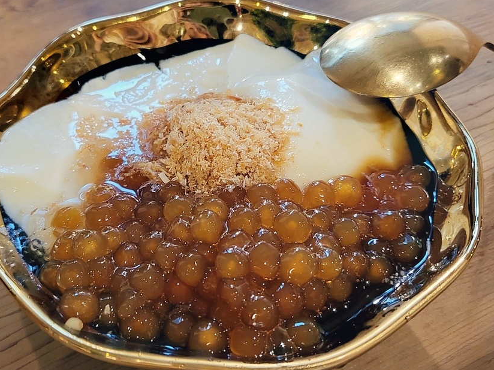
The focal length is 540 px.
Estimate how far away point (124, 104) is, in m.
0.20
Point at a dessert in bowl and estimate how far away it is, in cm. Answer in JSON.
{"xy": [197, 197], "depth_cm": 17.3}
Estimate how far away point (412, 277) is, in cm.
16.1
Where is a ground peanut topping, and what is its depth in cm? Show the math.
Position in the image: (216, 141)
Edges: (143, 142), (288, 139)
Size in the image = √((288 - 143)² + (142 - 139)²) = 145 px
Physical size ≈ 4.8 cm
Distance from the camera = focal length × physical size / size in the image = 540 × 4.8 / 145 = 17.9 cm
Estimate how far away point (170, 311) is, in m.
0.15
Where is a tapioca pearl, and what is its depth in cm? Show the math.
Position in the image: (297, 265)
Edges: (288, 281), (307, 248)
Size in the image = √((307 - 288)² + (281 - 248)²) = 38 px
Physical size ≈ 1.1 cm
Distance from the camera = focal length × physical size / size in the image = 540 × 1.1 / 38 = 15.6 cm
